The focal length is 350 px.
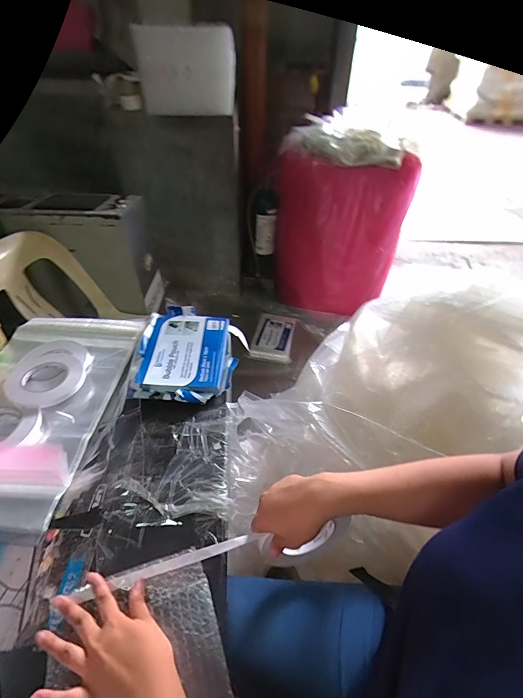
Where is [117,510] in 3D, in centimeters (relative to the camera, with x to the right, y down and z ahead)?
(-21.2, 23.7, 50.8)

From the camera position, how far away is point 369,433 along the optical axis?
54.8 centimetres

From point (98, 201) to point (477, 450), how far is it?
1263 millimetres

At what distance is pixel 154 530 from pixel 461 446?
1.574 feet

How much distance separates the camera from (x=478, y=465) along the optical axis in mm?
364

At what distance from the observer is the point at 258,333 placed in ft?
5.896

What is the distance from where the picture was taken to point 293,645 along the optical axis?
418mm

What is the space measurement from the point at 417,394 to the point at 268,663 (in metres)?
0.440

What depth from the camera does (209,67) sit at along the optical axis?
1.181 meters

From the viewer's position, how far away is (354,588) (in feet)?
1.566

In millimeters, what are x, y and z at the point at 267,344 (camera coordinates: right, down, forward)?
(30, -24, 1731)

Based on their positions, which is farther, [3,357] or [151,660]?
[3,357]

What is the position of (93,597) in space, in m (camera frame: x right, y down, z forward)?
(-0.208, 0.308, 0.428)

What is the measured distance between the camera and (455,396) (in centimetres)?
58.8

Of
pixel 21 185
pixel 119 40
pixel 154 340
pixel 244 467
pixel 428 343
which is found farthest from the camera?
pixel 21 185

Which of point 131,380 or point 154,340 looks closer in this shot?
point 131,380

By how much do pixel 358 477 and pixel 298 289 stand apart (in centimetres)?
158.5

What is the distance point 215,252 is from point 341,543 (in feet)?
5.366

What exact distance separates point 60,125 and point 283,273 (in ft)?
4.117

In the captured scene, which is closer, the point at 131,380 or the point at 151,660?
the point at 151,660

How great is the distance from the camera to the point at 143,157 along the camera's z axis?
149.9 cm

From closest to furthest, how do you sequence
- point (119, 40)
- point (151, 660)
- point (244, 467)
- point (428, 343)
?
point (151, 660) < point (428, 343) < point (244, 467) < point (119, 40)

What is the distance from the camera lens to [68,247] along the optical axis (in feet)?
3.679
